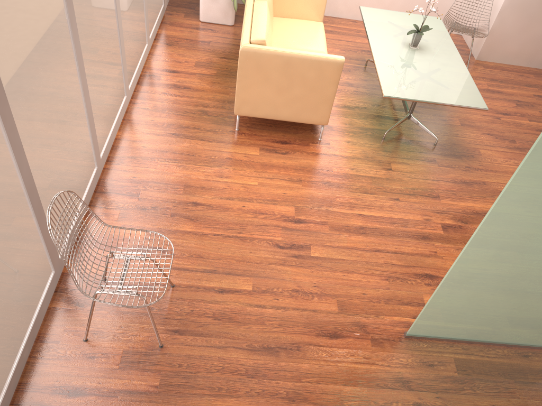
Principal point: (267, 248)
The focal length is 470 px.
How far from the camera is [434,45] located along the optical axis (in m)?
4.76

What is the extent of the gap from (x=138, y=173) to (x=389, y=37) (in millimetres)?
2918

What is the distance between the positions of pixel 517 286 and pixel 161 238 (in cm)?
230

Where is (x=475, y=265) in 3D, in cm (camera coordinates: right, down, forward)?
(111, 9, 250)

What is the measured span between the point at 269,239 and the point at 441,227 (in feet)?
4.74

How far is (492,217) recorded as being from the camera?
2228 mm

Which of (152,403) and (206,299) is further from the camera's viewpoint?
(206,299)

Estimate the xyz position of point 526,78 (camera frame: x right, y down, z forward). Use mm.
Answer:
(3213, -2110, 5798)

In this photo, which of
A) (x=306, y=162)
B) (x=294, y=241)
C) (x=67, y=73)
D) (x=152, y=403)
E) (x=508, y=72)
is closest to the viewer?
(x=152, y=403)

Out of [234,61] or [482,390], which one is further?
[234,61]

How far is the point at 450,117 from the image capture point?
4.95 m

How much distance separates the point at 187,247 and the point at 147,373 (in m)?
0.98

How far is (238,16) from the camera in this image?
5.94 metres

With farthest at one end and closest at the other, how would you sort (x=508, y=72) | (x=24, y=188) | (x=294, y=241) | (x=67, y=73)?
(x=508, y=72) → (x=294, y=241) → (x=67, y=73) → (x=24, y=188)

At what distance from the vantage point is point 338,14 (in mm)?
6264

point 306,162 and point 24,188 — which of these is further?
point 306,162

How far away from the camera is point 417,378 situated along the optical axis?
9.43 ft

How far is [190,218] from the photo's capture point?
3521 millimetres

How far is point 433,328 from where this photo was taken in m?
2.98

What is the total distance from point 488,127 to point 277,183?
101 inches

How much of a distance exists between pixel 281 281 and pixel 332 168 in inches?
54.3

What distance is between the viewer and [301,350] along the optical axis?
2.90 metres

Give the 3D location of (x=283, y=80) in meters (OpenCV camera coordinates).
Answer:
(0.13, -1.42, 3.93)
